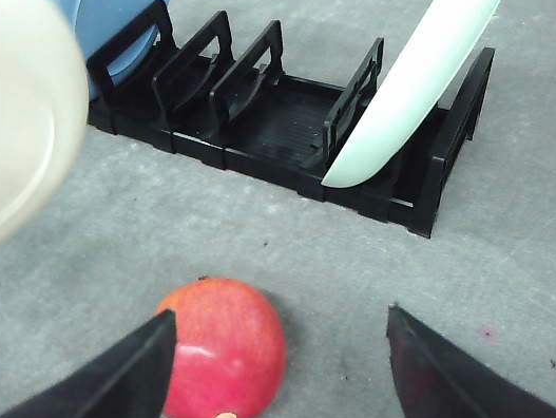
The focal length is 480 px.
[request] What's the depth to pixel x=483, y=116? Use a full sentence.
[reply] Along the camera's viewing axis, pixel x=483, y=116 is 405 millimeters out.
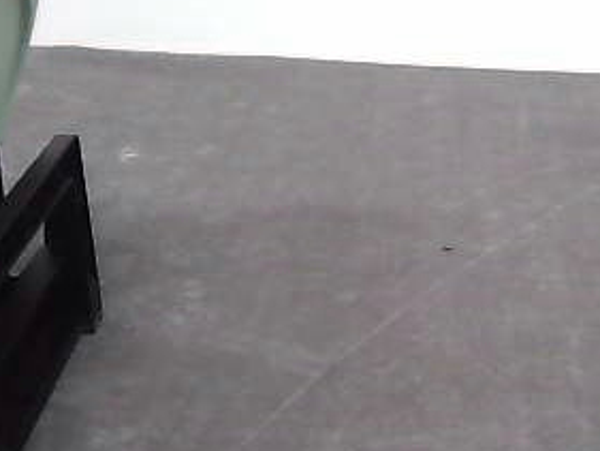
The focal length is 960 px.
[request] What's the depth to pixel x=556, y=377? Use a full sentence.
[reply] Along the camera's viewing axis, pixel x=556, y=377 is 363 millimeters out.
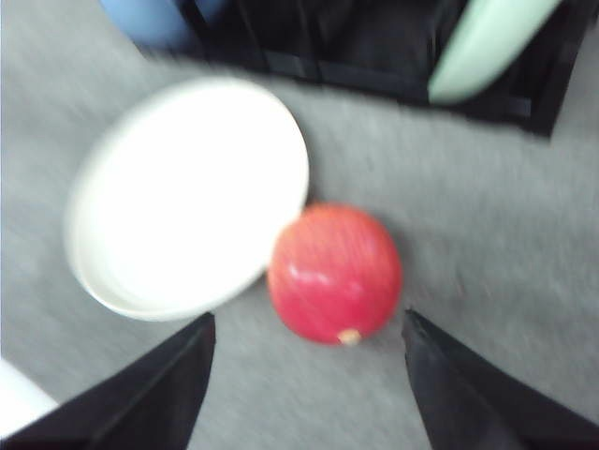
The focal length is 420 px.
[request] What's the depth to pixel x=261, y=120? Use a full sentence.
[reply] Along the camera's viewing axis, pixel x=261, y=120 is 358 millimeters out.
